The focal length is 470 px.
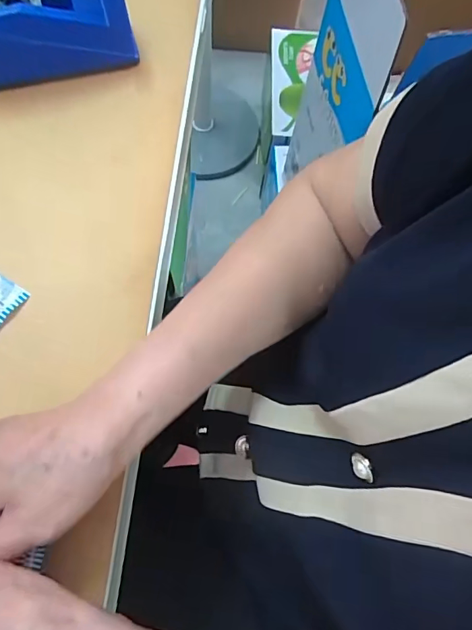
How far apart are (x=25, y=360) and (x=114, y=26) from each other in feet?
1.01

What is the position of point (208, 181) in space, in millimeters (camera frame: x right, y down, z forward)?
(-68, -321, 1144)

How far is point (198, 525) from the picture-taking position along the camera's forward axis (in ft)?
1.60

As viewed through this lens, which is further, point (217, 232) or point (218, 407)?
point (217, 232)

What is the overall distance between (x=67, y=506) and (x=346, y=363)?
16.5 centimetres

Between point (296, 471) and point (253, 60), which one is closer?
point (296, 471)

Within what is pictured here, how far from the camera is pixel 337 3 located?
22.74 inches

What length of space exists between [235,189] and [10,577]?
1.04 m

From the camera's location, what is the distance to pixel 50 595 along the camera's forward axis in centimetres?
21.8

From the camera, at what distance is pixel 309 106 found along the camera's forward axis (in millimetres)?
720

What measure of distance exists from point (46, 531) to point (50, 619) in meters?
0.04

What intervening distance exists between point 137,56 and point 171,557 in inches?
19.66

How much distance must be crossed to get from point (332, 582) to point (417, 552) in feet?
0.25

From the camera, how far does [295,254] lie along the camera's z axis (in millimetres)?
323

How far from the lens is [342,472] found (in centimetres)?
27.5

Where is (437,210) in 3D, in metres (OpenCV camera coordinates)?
(0.093, -0.048, 0.221)

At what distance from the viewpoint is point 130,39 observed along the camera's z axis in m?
0.44

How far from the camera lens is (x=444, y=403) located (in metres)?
0.20

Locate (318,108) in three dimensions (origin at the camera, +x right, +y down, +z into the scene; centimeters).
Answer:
(11.6, -29.3, 68.2)

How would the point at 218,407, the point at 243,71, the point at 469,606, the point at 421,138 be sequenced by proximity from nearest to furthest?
the point at 469,606, the point at 421,138, the point at 218,407, the point at 243,71

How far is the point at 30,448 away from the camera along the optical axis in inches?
9.38

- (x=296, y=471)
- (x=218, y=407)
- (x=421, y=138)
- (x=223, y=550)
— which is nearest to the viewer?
(x=421, y=138)

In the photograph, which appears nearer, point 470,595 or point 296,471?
point 470,595
